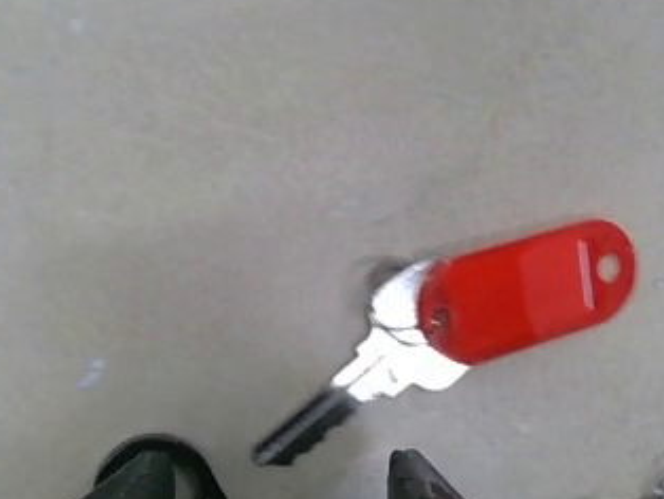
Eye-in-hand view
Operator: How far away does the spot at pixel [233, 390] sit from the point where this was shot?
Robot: 15.2 centimetres
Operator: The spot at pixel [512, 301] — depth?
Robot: 16.1 centimetres
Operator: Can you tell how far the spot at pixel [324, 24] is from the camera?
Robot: 15.2 centimetres
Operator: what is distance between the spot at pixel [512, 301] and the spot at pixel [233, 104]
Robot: 6.5 centimetres
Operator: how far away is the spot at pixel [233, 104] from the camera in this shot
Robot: 14.9 centimetres
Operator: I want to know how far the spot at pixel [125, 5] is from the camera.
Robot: 14.3 centimetres
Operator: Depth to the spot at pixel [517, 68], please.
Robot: 16.3 centimetres
